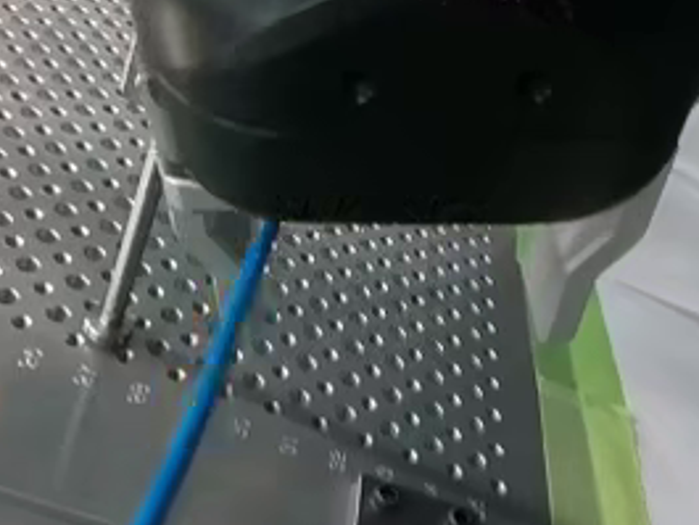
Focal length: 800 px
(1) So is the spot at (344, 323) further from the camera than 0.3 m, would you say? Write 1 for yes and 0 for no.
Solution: 1
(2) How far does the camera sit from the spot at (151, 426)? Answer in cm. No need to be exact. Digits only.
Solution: 29
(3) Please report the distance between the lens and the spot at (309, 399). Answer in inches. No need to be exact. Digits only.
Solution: 13
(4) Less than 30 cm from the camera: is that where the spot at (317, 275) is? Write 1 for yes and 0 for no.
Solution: 0
